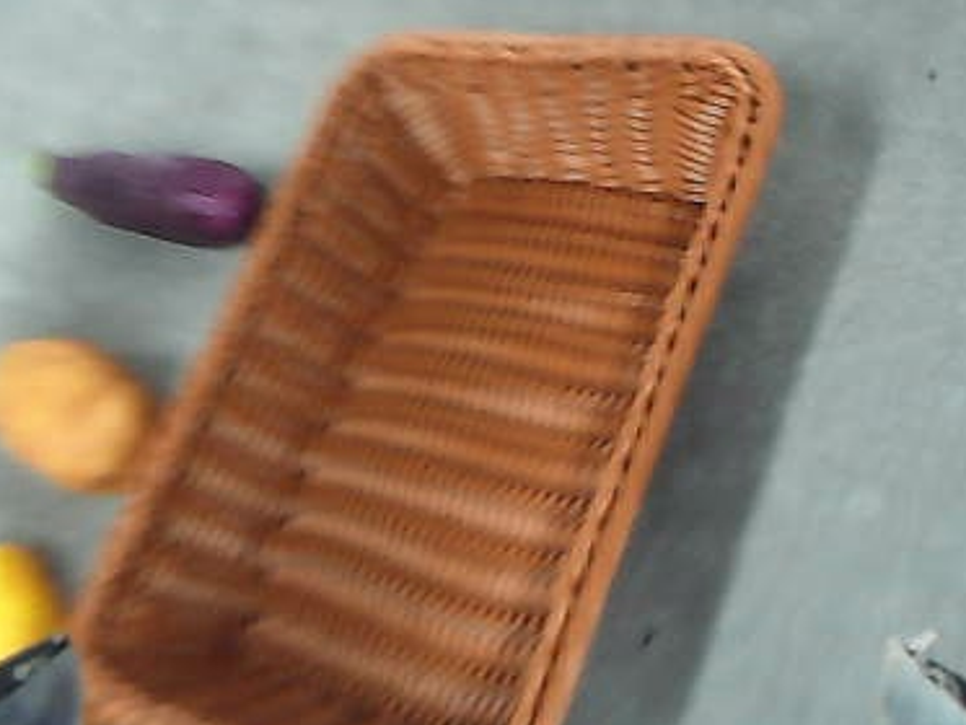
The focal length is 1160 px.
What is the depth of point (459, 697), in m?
0.41
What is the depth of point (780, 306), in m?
0.43
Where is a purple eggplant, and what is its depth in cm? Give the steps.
Pixel: (185, 200)
Edge pixels: (143, 233), (156, 156)
Size in pixels = √((156 - 143)² + (233 - 156)²) = 78 px
Real size ≈ 3.6 cm
Depth = focal length · real size / size in pixels = 1160 · 3.6 / 78 = 53.5 cm
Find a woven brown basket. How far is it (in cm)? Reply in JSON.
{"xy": [340, 609], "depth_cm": 44.8}
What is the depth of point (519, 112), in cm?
46.4
